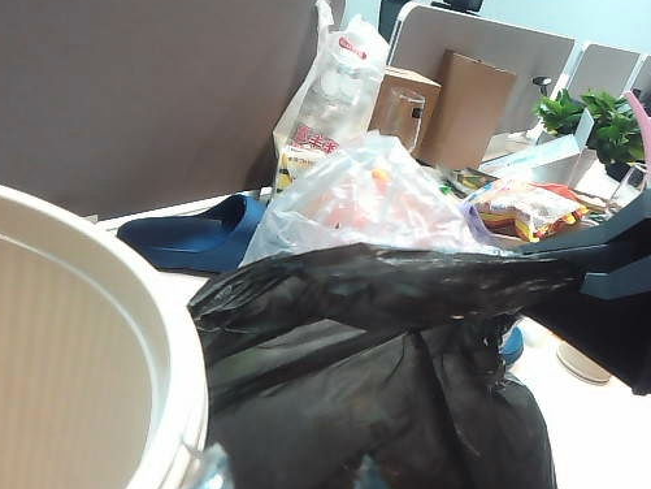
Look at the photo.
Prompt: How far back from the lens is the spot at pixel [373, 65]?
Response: That's 34.5in.

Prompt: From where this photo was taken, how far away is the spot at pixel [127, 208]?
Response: Depth: 29.9in.

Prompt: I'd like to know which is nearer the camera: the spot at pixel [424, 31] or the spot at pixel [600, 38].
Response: That's the spot at pixel [424, 31].

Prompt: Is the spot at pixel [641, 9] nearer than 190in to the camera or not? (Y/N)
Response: Y

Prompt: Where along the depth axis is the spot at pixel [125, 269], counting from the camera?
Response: Roughly 9.6in.

